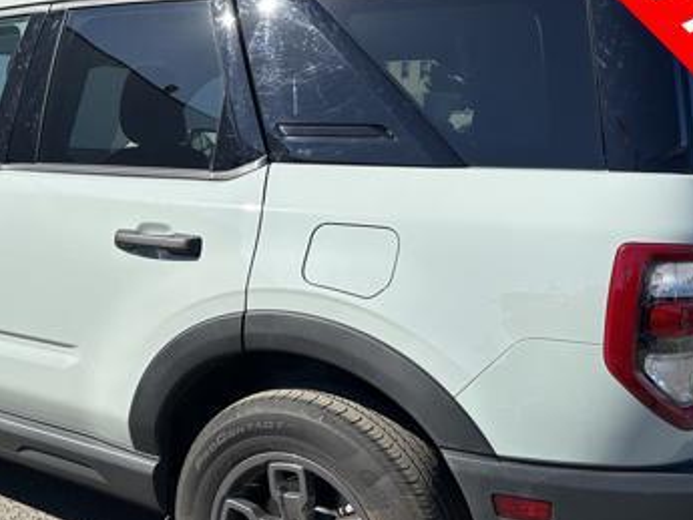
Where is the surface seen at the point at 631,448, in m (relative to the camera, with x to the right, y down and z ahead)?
(0.59, 0.40, 2.07)

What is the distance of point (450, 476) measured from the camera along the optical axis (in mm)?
2280

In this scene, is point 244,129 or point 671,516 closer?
point 671,516

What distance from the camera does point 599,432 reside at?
2.07 meters

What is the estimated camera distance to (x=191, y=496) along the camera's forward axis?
8.48ft

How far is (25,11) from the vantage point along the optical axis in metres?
3.15

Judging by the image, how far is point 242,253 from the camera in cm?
244

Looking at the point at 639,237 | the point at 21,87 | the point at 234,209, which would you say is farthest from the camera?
the point at 21,87

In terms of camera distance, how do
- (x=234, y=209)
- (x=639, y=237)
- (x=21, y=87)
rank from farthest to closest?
(x=21, y=87) > (x=234, y=209) > (x=639, y=237)

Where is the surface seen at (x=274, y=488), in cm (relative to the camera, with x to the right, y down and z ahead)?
(-19, 59, 246)

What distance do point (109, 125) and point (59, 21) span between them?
0.43 meters

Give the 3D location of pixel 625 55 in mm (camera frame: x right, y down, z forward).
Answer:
(582, -427, 2155)

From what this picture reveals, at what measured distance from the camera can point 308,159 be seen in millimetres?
2445

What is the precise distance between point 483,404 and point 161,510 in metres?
1.14

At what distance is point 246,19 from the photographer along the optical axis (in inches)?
104

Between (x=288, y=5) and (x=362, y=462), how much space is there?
3.89 feet

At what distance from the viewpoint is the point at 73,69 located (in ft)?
9.82

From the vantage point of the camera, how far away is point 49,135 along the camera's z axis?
2977 millimetres

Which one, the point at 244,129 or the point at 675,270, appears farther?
the point at 244,129

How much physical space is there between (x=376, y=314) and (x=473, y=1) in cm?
75

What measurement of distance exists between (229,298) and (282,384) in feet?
0.91

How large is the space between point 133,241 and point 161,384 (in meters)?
0.40
